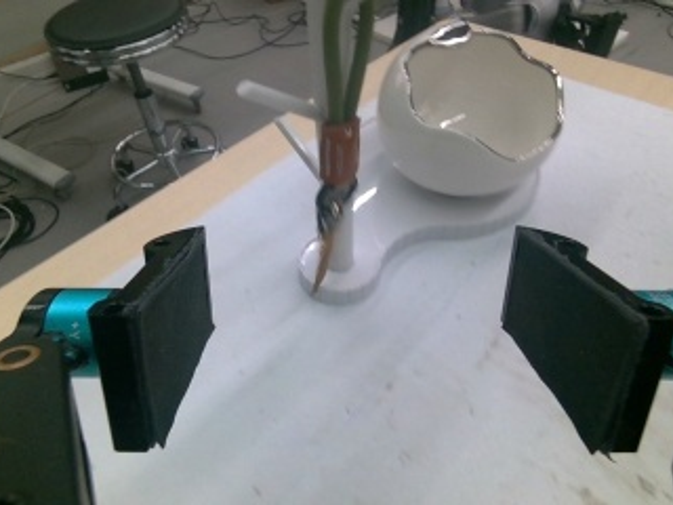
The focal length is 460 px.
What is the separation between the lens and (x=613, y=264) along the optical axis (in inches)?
13.32

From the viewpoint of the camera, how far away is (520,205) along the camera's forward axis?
0.365 m

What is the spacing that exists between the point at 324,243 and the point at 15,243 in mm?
1305

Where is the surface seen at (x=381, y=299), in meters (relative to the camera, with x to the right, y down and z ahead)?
(0.031, 0.033, 0.317)

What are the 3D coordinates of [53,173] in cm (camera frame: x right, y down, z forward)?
(-86.0, -24.0, 134.5)

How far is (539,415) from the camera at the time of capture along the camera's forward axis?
0.262 m

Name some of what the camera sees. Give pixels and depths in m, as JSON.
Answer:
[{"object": "white stand", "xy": [350, 276], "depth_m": 0.314}, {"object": "egg-shaped white bowl", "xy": [472, 120], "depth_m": 0.379}]

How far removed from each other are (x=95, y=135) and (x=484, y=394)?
166.8cm

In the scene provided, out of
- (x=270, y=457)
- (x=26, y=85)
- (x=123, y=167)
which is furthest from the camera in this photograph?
(x=26, y=85)

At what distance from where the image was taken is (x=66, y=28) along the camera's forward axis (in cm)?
95.7

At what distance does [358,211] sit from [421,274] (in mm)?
69

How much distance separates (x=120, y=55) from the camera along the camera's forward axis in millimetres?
943

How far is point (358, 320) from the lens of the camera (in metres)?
0.306

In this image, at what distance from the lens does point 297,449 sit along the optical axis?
250 mm

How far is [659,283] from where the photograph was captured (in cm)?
32.6

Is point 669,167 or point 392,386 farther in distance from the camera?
point 669,167

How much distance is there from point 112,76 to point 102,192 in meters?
0.705

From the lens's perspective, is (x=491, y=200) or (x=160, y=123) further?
(x=160, y=123)
